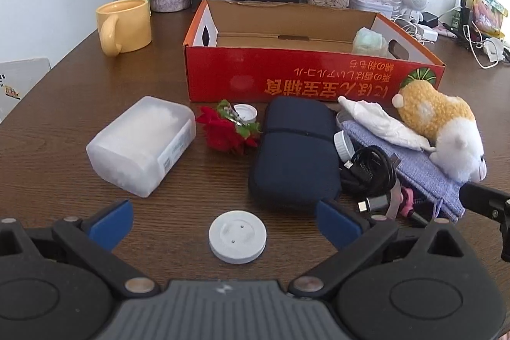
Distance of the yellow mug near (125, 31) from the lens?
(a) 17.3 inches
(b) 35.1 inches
a
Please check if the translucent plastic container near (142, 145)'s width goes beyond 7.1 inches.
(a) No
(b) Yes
a
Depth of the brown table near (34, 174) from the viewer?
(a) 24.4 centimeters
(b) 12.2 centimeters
a
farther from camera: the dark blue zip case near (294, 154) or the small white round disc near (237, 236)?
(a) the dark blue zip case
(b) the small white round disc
a
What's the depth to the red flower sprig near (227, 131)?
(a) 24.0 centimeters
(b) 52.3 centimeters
a
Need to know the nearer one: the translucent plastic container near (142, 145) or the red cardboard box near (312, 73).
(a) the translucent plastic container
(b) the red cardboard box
a
